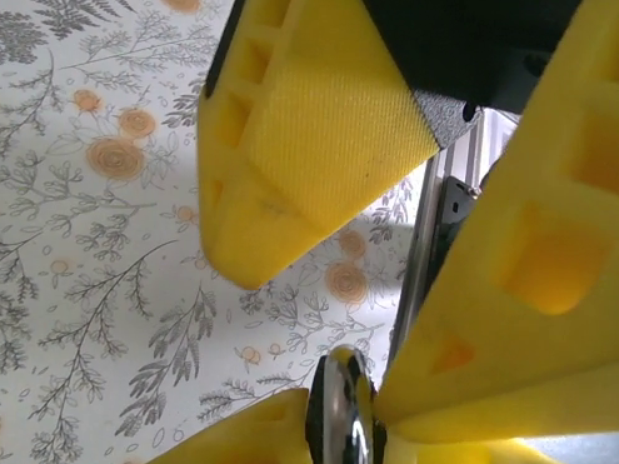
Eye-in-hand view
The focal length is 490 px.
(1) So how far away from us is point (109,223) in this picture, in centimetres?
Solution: 34.6 centimetres.
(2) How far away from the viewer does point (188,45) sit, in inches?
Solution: About 18.5 inches.
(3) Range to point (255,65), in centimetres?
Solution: That's 9.7 centimetres.
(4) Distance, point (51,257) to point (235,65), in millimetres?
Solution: 269 millimetres
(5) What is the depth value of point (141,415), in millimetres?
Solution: Roughly 292 millimetres.
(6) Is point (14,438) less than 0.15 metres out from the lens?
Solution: Nope
